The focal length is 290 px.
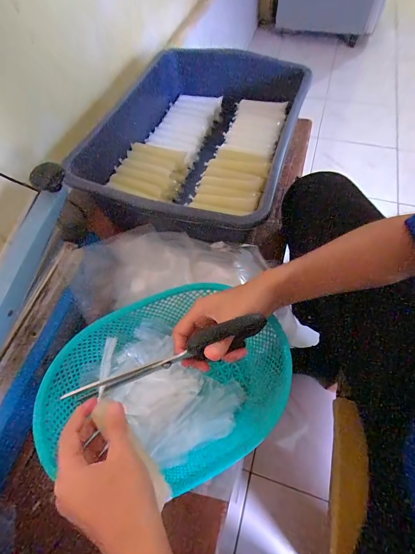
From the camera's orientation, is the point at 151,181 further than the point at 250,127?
No

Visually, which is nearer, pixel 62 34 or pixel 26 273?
pixel 26 273

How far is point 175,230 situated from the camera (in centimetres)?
48.2

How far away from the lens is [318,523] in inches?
22.96

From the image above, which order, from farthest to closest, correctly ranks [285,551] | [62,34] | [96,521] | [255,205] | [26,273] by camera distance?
[62,34] > [285,551] > [255,205] > [26,273] > [96,521]

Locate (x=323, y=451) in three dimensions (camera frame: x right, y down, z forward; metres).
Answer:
(0.260, 0.389, 0.660)

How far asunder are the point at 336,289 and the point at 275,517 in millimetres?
519

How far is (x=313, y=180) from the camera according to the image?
50.1 cm

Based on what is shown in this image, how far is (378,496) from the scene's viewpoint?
0.411 metres

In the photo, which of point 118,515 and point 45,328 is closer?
point 118,515

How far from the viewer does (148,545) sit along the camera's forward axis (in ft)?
0.776

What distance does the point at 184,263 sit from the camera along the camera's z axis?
492 millimetres

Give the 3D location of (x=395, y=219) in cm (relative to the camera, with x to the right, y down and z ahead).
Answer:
(24.4, -7.4, 38.3)

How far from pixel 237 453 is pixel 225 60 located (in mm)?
865

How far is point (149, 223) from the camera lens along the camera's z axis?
475 mm

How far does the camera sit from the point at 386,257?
37.9 centimetres

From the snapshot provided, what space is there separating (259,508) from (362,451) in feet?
0.973

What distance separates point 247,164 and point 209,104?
0.306m

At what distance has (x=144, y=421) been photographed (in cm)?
40.2

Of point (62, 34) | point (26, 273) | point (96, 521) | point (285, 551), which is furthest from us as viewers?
point (62, 34)

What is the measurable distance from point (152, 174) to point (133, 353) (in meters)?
0.374

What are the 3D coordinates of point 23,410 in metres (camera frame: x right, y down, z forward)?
(-0.250, 0.181, 0.401)

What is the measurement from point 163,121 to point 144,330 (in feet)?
1.822
